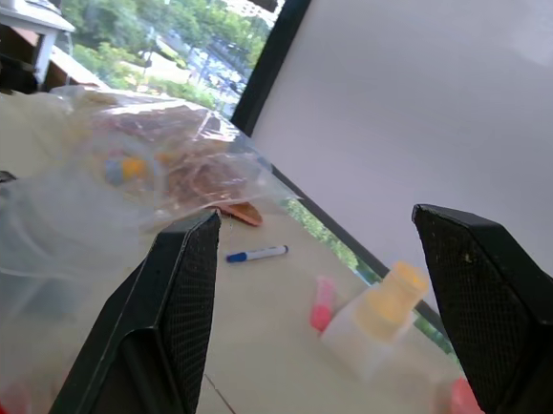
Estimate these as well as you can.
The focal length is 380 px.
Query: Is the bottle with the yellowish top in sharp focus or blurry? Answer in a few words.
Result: Somewhat blurry
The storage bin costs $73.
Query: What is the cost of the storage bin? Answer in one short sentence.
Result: The storage bin costs $73.
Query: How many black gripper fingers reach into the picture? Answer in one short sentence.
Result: There are two black gripper fingers.
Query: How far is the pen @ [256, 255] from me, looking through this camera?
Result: approx. 56.3 centimetres
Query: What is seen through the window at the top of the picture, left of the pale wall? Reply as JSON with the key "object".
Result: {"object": "green trees or foliage"}
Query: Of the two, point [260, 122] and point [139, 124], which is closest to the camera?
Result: point [139, 124]
